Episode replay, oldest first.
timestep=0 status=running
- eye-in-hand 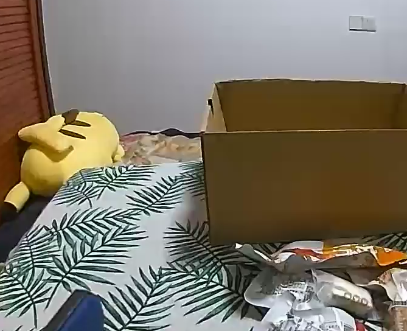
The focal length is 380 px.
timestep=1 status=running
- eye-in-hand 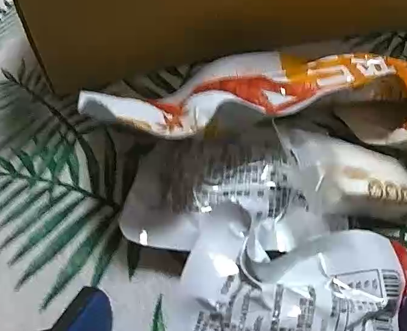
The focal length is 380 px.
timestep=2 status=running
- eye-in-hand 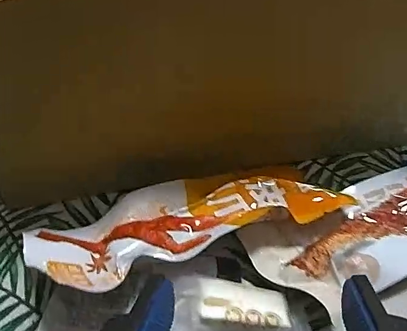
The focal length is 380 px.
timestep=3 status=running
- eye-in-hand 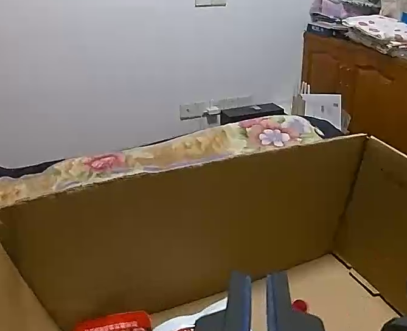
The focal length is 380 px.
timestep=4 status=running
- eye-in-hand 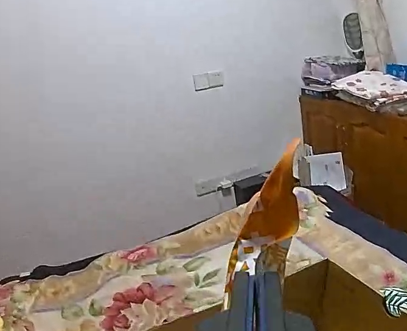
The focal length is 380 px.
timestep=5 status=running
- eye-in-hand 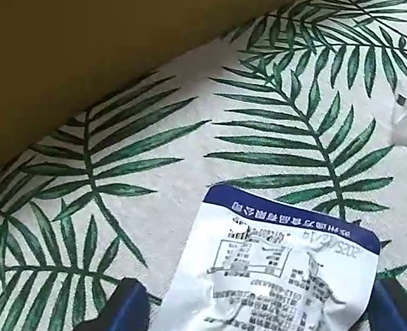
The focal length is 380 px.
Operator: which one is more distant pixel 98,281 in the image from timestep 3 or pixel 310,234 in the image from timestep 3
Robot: Pixel 310,234 in the image from timestep 3
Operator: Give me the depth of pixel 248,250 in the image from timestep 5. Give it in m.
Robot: 0.1 m
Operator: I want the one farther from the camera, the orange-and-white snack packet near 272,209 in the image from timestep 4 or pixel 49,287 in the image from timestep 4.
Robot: Pixel 49,287 in the image from timestep 4
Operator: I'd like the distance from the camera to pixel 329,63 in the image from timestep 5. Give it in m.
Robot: 0.2 m
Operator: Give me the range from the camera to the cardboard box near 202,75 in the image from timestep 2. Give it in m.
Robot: 0.2 m
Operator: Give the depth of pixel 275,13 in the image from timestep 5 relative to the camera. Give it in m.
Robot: 0.2 m
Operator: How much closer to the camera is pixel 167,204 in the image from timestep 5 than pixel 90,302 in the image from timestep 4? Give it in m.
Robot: 0.9 m
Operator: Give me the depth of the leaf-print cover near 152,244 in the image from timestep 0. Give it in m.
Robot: 0.4 m
